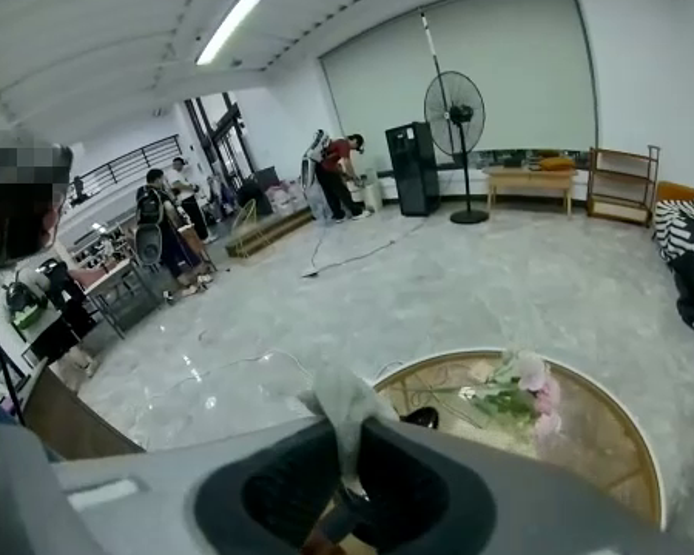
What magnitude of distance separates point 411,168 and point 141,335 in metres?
3.712

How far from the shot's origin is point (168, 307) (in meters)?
2.634

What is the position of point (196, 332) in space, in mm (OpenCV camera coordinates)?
(-1355, 466, 1843)

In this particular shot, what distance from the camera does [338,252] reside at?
2460 mm

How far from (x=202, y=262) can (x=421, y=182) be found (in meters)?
3.005

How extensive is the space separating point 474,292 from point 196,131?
931.6cm

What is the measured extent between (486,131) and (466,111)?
3.142ft

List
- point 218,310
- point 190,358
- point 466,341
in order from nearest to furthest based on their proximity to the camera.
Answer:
1. point 466,341
2. point 190,358
3. point 218,310

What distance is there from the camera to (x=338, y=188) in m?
3.251

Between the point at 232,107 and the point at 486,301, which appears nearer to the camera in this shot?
the point at 486,301

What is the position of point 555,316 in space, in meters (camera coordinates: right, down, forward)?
(1.075, 0.176, 0.939)

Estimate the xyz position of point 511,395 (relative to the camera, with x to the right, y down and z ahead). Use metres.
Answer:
(0.267, 0.185, 0.298)

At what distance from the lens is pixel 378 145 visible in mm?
3463

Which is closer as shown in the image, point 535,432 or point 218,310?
point 535,432

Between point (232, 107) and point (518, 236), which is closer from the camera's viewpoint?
point (518, 236)

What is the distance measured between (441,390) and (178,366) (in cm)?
188.1

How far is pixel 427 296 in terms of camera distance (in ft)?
4.583

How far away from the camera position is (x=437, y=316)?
122.1cm

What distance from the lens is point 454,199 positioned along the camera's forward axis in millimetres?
3023

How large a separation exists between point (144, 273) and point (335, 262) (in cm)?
290.0

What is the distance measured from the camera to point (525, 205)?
233.1cm

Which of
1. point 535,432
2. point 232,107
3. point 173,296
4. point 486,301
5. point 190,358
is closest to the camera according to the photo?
point 535,432

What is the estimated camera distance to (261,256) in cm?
315.6
